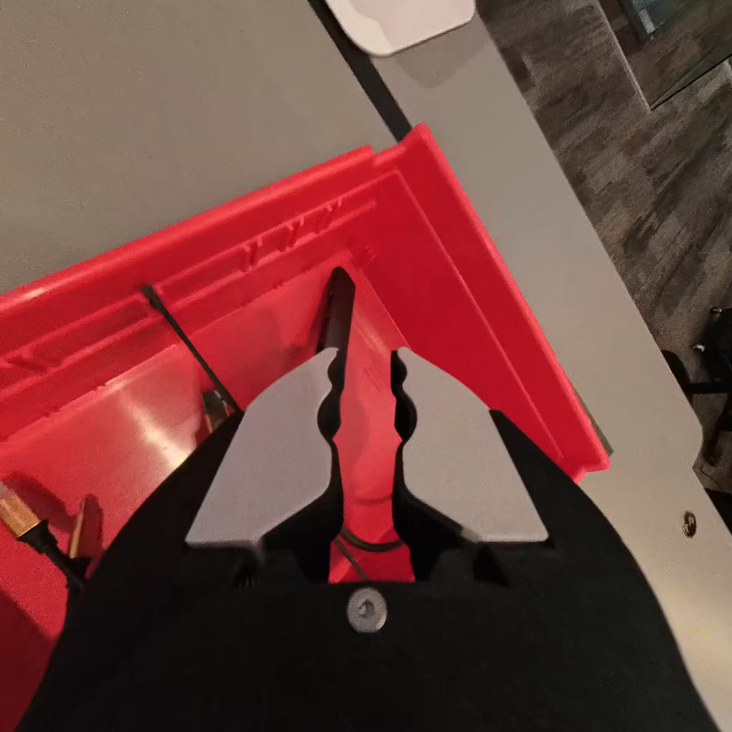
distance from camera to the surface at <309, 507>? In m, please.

0.068 meters

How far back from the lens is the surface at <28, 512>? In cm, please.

15.7 centimeters

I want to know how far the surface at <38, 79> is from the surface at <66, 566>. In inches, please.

10.0 inches

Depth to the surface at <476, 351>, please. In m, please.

0.219 meters

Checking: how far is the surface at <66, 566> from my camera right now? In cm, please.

15.5 centimeters

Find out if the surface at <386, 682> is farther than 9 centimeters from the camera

no

